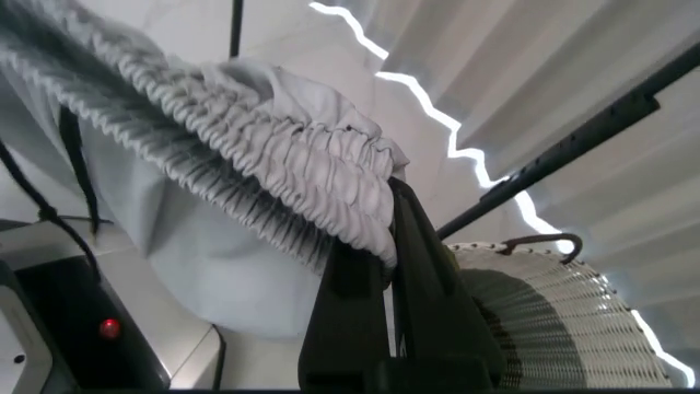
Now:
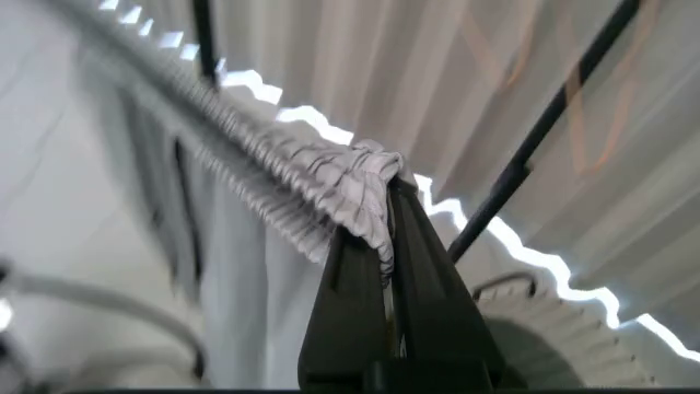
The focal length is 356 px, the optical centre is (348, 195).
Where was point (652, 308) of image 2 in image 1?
[645, 306]
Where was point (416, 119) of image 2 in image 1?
[467, 49]
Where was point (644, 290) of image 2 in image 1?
[646, 288]
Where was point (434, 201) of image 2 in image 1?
[459, 147]
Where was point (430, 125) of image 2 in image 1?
[481, 59]
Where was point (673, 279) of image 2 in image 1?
[684, 283]
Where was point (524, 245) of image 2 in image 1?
[537, 215]
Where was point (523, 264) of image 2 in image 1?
[533, 230]
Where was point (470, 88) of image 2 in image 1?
[545, 23]
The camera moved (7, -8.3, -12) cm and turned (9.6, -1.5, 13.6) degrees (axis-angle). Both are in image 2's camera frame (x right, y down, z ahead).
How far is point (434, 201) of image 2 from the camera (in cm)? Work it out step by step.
Match in image 1: (459, 147)
Lens distortion: small
With the camera's turn undone = (459, 147) rotated by (-9.6, 1.5, -13.6) degrees = (460, 181)
Shift in x = 460 − 434 = 26 px
Pixels from centre = 460 − 348 = 112 px
Depth = (focal length × move right − pixels from centre × move ahead) ÷ shift = (356 × 7 − 112 × (-12)) ÷ 26 = (2492 − (-1344)) ÷ 26 = 3836 ÷ 26 = 147.5 cm
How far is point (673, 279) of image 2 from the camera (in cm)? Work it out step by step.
Match in image 1: (684, 283)
Lens distortion: small
With the camera's turn undone = (684, 283) rotated by (-9.6, 1.5, -13.6) degrees = (735, 262)
Shift in x = 735 − 673 = 62 px
Pixels from centre = 735 − 348 = 387 px
Depth = (focal length × move right − pixels from centre × move ahead) ÷ shift = (356 × 7 − 387 × (-12)) ÷ 62 = (2492 − (-4644)) ÷ 62 = 7136 ÷ 62 = 115.1 cm
